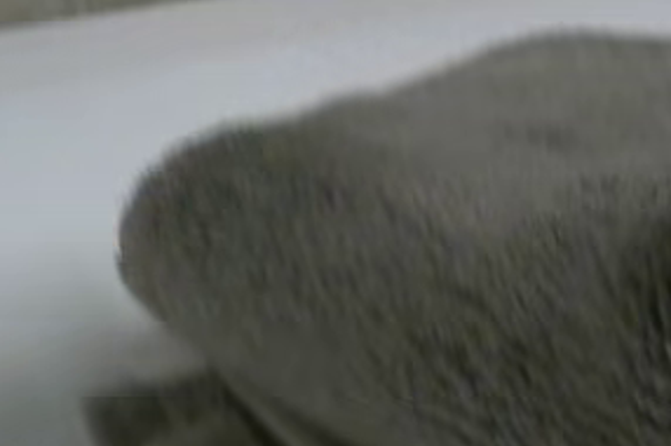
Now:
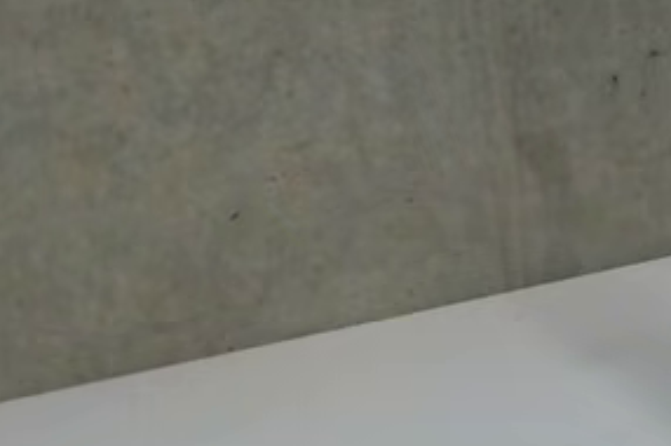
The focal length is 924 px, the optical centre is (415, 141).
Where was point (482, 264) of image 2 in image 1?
out of view
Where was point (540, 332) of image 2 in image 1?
[83, 47]
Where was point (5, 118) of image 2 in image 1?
out of view
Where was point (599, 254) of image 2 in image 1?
out of view
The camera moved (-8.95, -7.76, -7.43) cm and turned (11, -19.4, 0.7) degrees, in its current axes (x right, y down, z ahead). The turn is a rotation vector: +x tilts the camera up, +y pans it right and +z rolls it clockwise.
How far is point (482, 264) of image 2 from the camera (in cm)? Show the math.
In image 1: out of view, so can't triangulate
Depth ≈ 72.3 cm
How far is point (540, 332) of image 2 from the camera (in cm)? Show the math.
In image 1: (83, 47)
Lens distortion: small
With the camera's turn undone = (83, 47) rotated by (-11, 19.4, -0.7) degrees = (410, 229)
Disparity in x = 410 - 540 = -130 px
Pixels from centre = 410 - 415 = -5 px
Depth = (focal length * move right - pixels from centre * move ahead) / disparity = (924 * (-8.95) - (-5) * (-7.43)) / (-130) = (-8269.8 - 37.15) / (-130) = -8306.95 / (-130) = 63.9 cm
